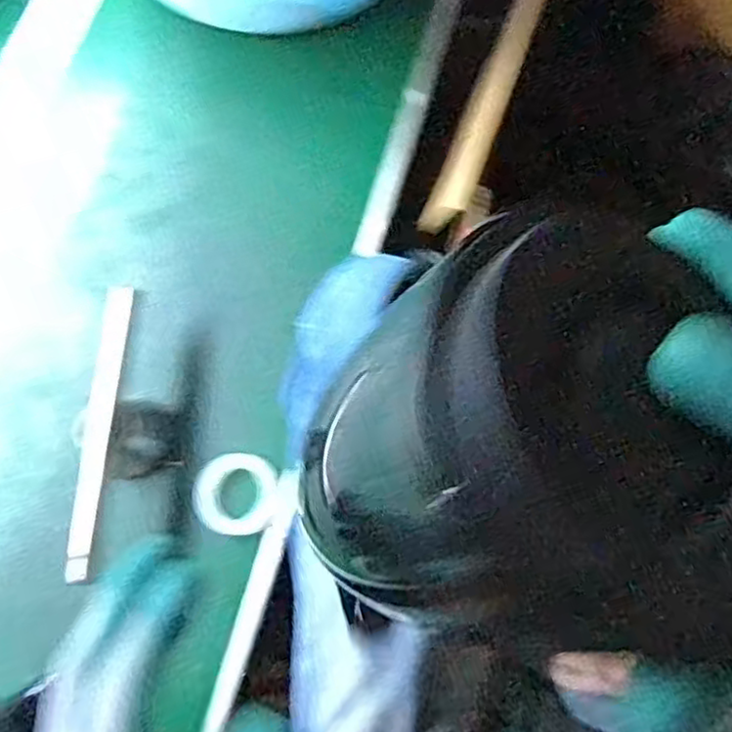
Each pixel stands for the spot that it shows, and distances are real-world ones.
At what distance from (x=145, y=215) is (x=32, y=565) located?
0.295m

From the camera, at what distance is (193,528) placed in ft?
1.741

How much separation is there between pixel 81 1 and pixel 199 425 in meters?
0.393

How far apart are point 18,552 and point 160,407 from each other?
162 millimetres

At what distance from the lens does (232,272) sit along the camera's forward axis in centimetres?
58.4

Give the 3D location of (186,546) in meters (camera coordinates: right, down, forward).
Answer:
(-0.130, 0.127, 0.523)

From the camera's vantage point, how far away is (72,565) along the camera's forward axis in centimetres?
47.3

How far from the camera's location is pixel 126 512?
1.639ft

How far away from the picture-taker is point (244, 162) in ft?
2.002

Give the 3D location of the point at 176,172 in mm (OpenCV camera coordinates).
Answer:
(-173, -177, 607)

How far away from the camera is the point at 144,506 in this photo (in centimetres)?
51.0

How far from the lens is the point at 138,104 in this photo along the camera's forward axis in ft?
2.002

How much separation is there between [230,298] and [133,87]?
225 mm

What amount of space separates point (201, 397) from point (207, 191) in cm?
18.7

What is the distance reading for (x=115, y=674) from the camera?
282mm

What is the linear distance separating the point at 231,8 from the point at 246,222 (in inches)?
7.78

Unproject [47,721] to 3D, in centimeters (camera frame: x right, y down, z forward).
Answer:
(-12.2, 13.3, 28.5)

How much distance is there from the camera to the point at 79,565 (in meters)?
0.475
